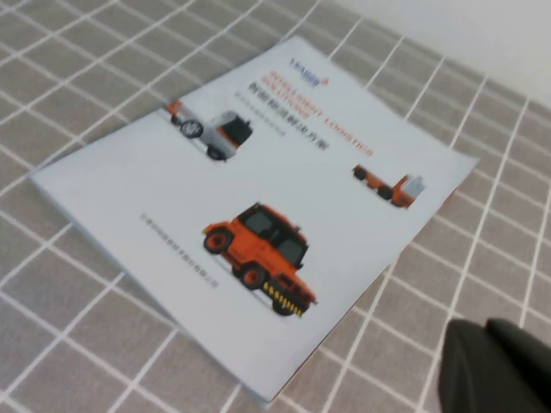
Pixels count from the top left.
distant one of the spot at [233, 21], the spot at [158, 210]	the spot at [233, 21]
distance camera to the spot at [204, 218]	349 mm
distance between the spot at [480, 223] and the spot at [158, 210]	255 mm
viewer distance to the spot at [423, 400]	312 mm
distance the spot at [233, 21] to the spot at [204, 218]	235 mm
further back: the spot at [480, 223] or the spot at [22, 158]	the spot at [480, 223]
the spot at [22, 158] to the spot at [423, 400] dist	291 mm
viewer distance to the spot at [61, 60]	400 mm
